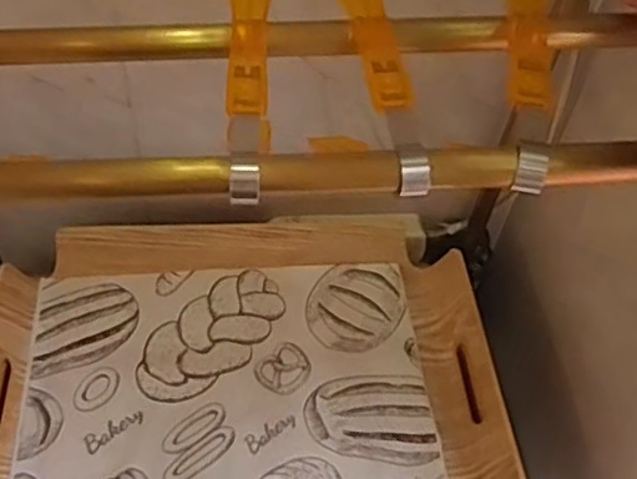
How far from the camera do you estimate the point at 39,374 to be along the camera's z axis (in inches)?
24.30

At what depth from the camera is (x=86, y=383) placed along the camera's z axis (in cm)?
61.7

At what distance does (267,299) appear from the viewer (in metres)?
0.690

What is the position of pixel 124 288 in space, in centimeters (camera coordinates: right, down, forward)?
(-19.1, 4.8, 68.4)

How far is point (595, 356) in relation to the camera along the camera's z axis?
0.639 meters

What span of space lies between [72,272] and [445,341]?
0.360m

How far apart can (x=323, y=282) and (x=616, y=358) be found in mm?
262

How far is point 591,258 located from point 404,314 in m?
0.172

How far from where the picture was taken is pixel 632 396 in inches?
23.14

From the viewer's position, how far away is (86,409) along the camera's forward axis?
0.604 metres

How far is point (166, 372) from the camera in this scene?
633 millimetres

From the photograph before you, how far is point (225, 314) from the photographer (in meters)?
0.673

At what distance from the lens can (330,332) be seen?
677 mm

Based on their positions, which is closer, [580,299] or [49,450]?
[49,450]

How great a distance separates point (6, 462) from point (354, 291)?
34.5 centimetres

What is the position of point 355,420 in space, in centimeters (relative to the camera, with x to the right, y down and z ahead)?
(3.0, 15.5, 62.6)

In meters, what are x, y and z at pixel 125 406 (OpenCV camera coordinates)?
(-0.168, 0.144, 0.610)

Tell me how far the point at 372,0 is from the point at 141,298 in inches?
15.74

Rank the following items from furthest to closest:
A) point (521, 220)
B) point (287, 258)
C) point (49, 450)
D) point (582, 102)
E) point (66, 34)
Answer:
point (521, 220)
point (287, 258)
point (582, 102)
point (49, 450)
point (66, 34)

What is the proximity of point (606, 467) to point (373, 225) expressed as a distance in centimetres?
28.8

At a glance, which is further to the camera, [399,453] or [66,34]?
[399,453]

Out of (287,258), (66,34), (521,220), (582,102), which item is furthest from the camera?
(521,220)

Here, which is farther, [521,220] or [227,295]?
[521,220]
